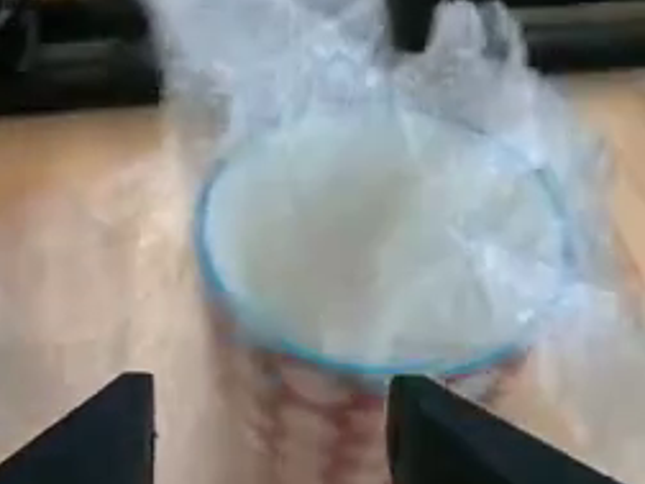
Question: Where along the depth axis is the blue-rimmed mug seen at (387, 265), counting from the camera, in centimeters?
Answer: ~19.7 cm

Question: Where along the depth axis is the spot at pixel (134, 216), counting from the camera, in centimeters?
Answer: ~34.7 cm

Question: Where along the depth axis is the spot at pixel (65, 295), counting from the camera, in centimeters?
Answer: ~31.6 cm

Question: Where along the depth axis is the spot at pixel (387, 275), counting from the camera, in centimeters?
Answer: ~19.6 cm

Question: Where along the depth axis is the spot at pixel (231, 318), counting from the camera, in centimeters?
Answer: ~19.0 cm

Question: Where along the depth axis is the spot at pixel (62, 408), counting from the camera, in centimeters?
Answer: ~28.2 cm

